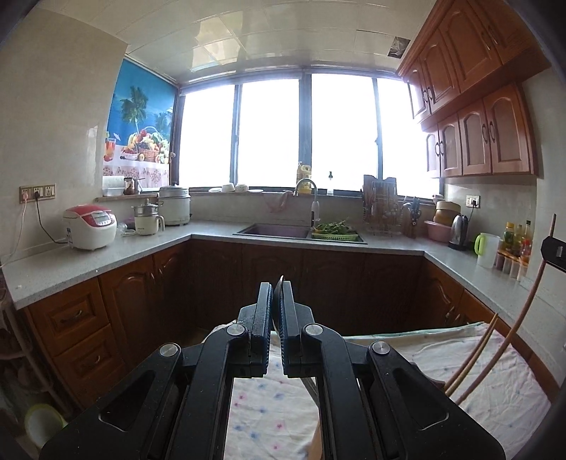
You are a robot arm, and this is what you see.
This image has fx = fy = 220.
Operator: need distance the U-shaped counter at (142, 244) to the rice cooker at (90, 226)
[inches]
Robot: 12.2 in
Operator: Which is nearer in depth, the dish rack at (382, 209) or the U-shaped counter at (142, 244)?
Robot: The U-shaped counter
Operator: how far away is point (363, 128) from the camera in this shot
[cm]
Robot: 164.8 cm
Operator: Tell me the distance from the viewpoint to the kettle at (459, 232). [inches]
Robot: 39.0 in
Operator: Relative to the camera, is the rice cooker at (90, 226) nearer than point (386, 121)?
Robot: Yes
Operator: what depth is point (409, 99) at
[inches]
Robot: 51.4 in
